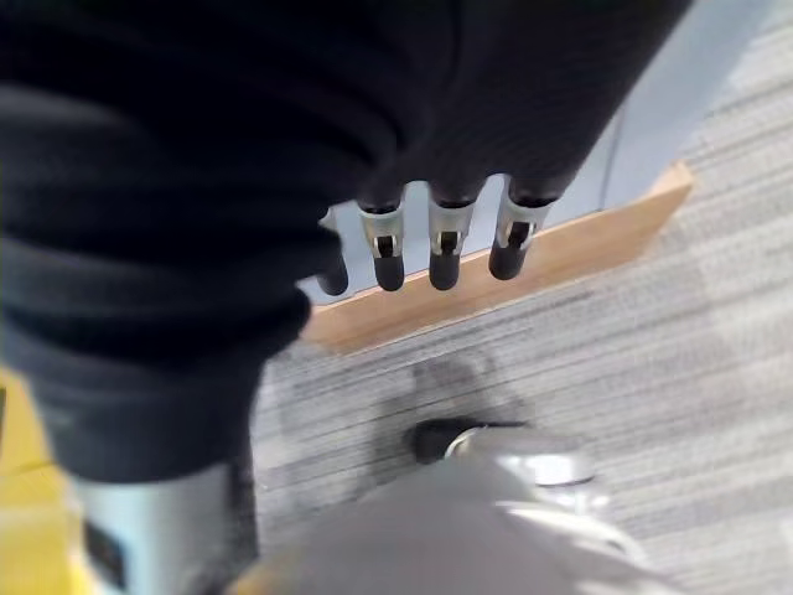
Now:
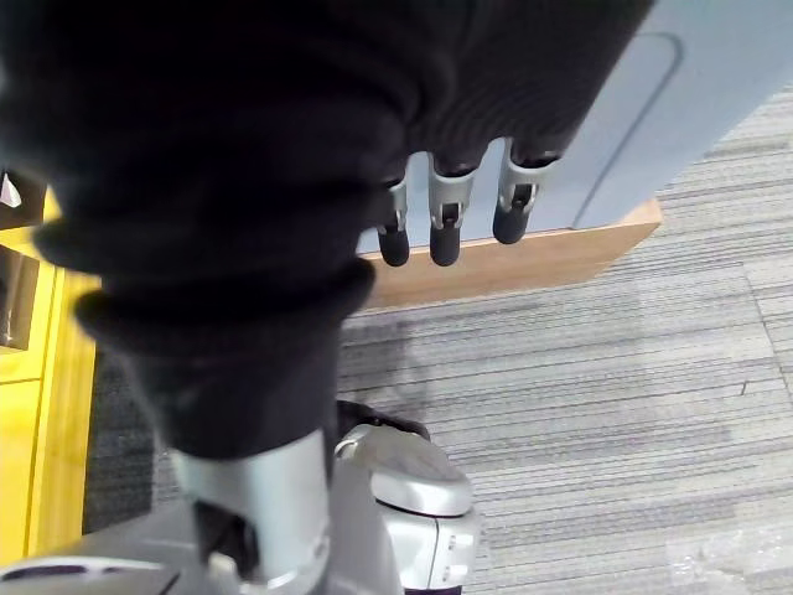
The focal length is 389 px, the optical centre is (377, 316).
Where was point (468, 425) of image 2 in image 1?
[539, 425]
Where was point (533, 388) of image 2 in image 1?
[602, 378]
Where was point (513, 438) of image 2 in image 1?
[590, 432]
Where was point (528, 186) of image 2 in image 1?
moved
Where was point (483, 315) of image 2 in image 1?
[534, 313]
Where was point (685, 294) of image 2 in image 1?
[750, 252]
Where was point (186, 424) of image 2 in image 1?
on the gripper
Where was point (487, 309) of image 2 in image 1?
[536, 307]
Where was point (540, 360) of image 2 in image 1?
[603, 348]
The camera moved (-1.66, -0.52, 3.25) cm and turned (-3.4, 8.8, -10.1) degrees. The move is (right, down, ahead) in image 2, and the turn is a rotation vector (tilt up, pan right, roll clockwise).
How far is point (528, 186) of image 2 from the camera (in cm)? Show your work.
Same point in image 1: it moved, so can't triangulate
Depth by eye ~ 14.2 cm
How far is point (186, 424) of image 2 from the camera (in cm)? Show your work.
Same point in image 1: it moves with the camera, so can't triangulate
Depth by eye ~ 7.3 cm
